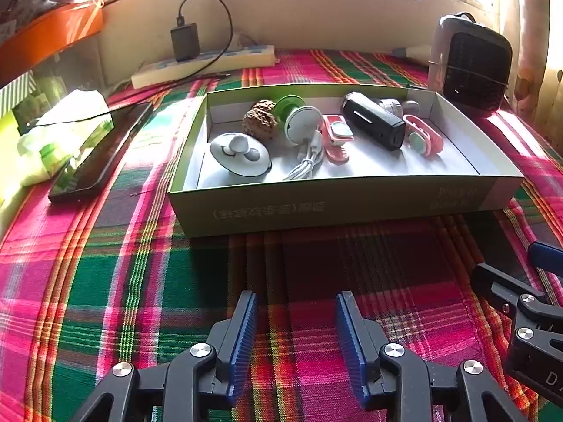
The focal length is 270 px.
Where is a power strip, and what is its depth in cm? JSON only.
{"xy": [250, 59], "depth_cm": 36.2}
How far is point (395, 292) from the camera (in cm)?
13.2
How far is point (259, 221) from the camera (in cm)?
14.7
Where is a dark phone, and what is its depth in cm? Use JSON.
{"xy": [97, 157], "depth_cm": 22.2}
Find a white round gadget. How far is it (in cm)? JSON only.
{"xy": [240, 153], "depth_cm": 17.3}
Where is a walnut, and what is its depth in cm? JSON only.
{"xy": [260, 123], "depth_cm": 19.2}
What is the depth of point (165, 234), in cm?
15.6
